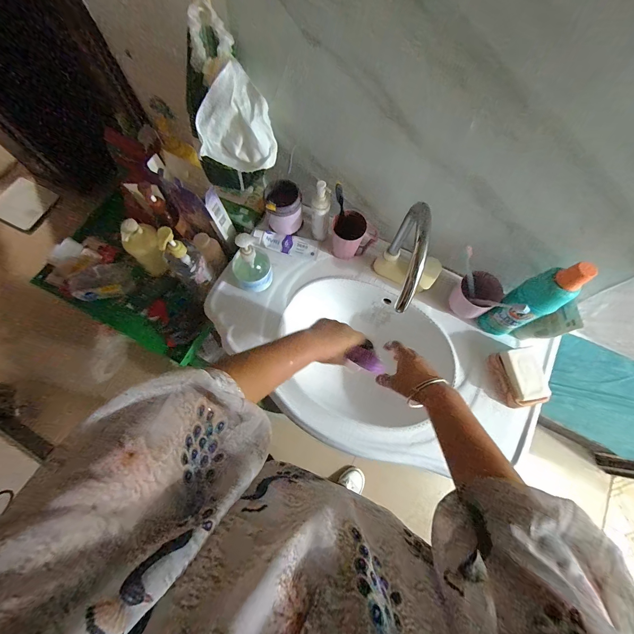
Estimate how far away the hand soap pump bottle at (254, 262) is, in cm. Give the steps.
Edge pixels: (244, 232), (255, 292)
Physical span ≈ 13.1 cm
Span in the image = √((255 − 244)² + (292 − 232)²) = 61 px
Focal length ≈ 300 px
Distance from the camera = focal length × physical span ÷ span in the image = 300 × 13.1 ÷ 61 = 64.4 cm
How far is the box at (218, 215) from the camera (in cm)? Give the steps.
Edge pixels: (207, 190), (230, 241)
Physical span ≈ 13.5 cm
Span in the image = √((230 − 207)² + (241 − 190)²) = 56 px
Distance from the camera = focal length × physical span ÷ span in the image = 300 × 13.5 ÷ 56 = 72.3 cm
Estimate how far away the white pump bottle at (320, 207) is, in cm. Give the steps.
Edge pixels: (322, 180), (319, 242)
Physical span ≈ 14.4 cm
Span in the image = √((322 − 319)² + (242 − 180)²) = 62 px
Distance from the camera = focal length × physical span ÷ span in the image = 300 × 14.4 ÷ 62 = 69.7 cm
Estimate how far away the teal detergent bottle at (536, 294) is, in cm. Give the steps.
Edge pixels: (476, 325), (597, 269)
Physical span ≈ 26.3 cm
Span in the image = √((597 − 476)² + (325 − 269)²) = 133 px
Distance from the camera = focal length × physical span ÷ span in the image = 300 × 26.3 ÷ 133 = 59.3 cm
